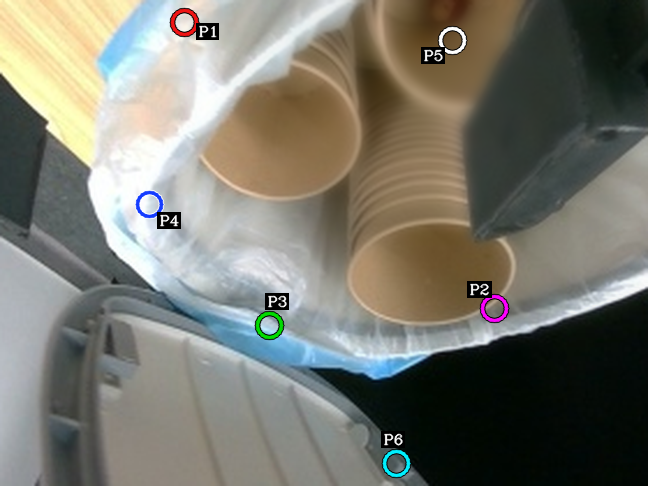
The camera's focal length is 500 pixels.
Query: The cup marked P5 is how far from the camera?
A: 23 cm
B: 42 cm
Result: A
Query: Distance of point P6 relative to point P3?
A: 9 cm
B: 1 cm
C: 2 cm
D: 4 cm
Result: A
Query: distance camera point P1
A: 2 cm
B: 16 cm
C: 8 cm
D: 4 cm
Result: B
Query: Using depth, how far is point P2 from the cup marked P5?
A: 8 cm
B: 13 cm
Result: B
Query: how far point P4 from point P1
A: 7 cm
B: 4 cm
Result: A
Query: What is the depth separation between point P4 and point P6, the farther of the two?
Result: 5 cm
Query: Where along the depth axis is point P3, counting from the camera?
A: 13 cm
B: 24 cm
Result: B
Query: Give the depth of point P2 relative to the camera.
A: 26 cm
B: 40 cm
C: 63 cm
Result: A
